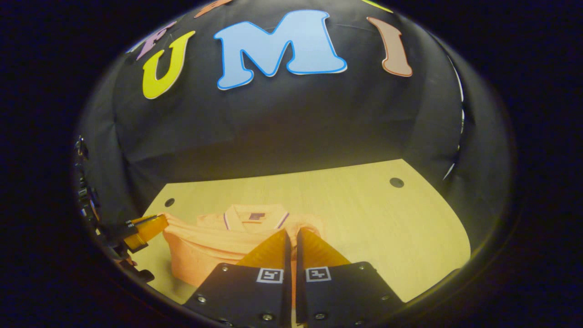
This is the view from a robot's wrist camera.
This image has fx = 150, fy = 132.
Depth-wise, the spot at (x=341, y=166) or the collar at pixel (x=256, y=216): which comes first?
Pretty sure it's the collar at pixel (x=256, y=216).
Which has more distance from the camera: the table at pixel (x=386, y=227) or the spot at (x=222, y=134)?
The spot at (x=222, y=134) is more distant.
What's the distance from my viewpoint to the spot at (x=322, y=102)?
35.4 centimeters from the camera.
